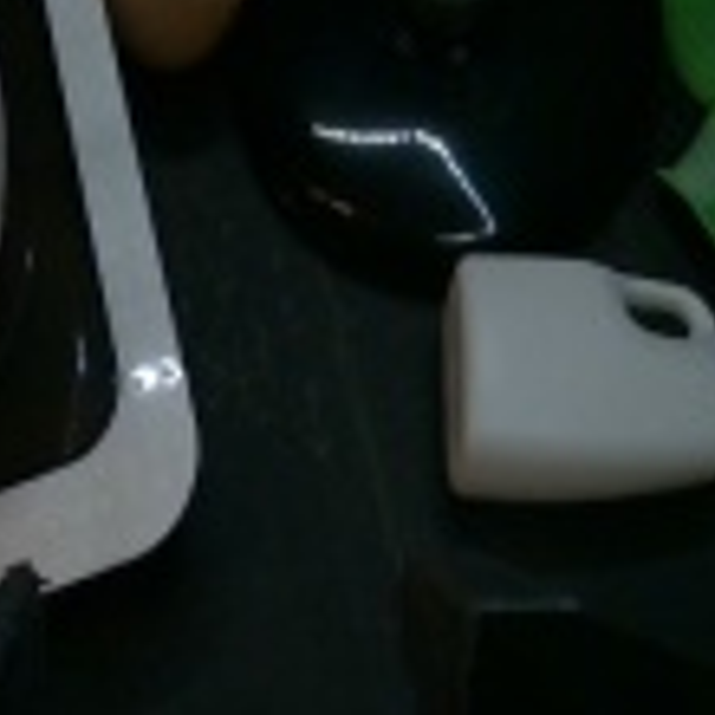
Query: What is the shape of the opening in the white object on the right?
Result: Roughly oval
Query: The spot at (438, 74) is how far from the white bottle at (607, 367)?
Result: 3.1 inches or so.
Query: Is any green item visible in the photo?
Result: Yes, at the upper right.
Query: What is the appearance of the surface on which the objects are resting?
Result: The objects rest on a dark, nearly black surface.
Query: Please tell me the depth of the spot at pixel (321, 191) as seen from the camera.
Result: The depth is 11.4 inches.
